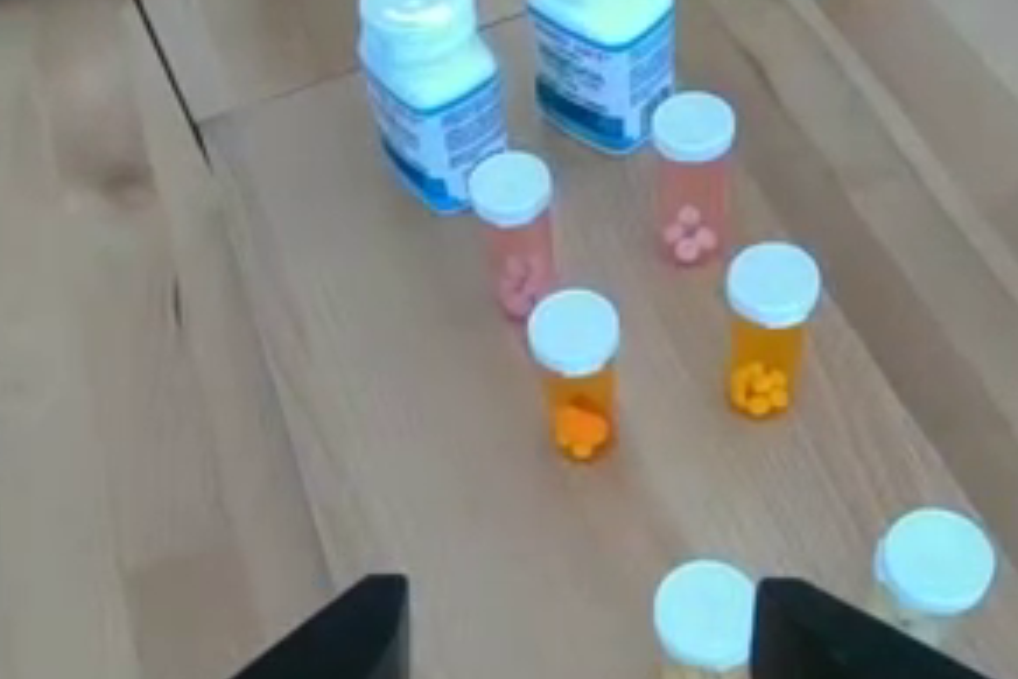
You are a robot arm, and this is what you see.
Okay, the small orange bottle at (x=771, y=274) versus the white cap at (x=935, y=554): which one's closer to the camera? Comparing how far the small orange bottle at (x=771, y=274) and the white cap at (x=935, y=554) are from the camera, the nearer is the white cap.
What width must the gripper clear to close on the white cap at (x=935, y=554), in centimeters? Measured across, the white cap at (x=935, y=554) comes to 2.9 cm.
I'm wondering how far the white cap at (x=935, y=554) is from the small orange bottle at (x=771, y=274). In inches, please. Measured in 3D, the distance from the small orange bottle at (x=771, y=274) to the white cap at (x=935, y=554) is 3.8 in.
